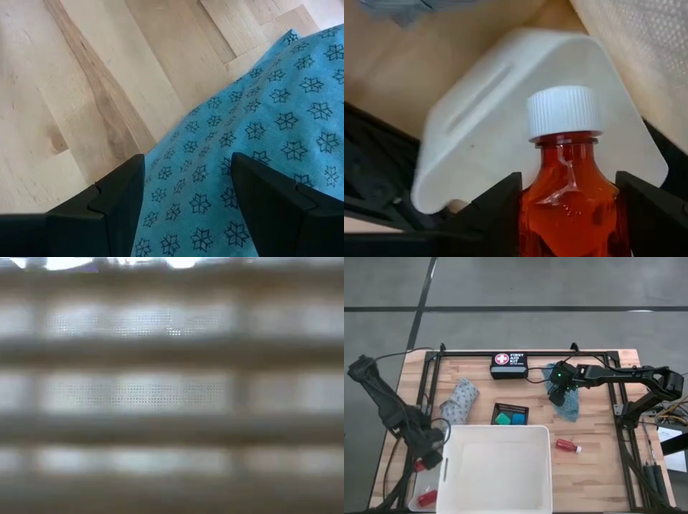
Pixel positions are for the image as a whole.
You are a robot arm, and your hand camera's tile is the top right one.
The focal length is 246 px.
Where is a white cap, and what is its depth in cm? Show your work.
Pixel: (562, 111)
Endpoints: (527, 116), (599, 108)
Size in pixels = √((599 − 527)² + (116 − 108)²) = 72 px
Actual size ≈ 2.7 cm
Depth = focal length × actual size ÷ size in pixels = 246 × 2.7 ÷ 72 = 9.2 cm
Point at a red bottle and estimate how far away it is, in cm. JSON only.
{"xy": [568, 203], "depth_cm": 8.0}
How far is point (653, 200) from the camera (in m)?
0.076
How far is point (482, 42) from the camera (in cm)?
18.3
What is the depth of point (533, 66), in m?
0.119
